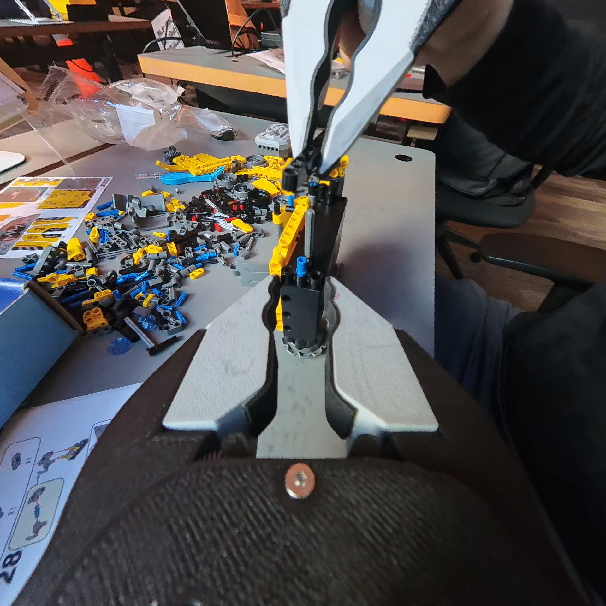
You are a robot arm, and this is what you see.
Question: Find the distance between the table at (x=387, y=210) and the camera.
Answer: 382 mm.

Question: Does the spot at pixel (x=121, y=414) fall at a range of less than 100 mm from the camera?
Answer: Yep.

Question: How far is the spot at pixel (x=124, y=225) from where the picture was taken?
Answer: 303 mm.

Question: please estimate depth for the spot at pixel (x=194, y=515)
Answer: 45 mm.

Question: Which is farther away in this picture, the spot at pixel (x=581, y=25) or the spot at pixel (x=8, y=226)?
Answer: The spot at pixel (x=581, y=25).

